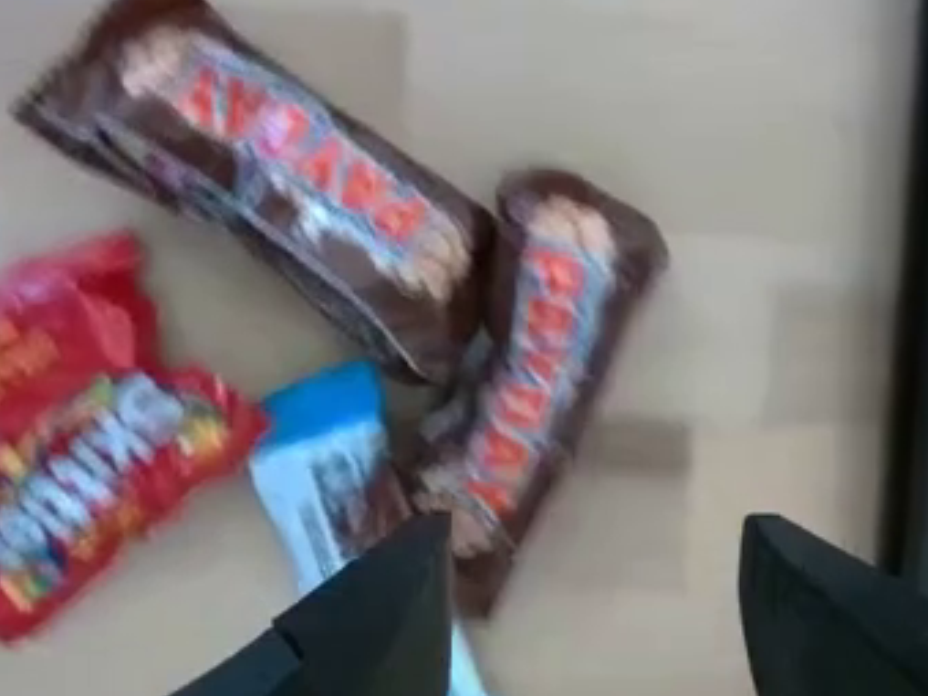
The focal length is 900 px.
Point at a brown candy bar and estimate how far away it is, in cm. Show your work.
Location: (165, 105)
Endpoints: (85, 34), (468, 335)
Span in the image = √((468 − 85)² + (335 − 34)²) = 487 px
Physical span ≈ 9.5 cm
Distance = focal length × physical span ÷ span in the image = 900 × 9.5 ÷ 487 = 17.6 cm
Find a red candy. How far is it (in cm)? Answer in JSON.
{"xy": [20, 439], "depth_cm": 18.3}
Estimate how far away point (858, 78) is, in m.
0.203
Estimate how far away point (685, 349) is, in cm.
20.7
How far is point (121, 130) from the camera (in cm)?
17.3
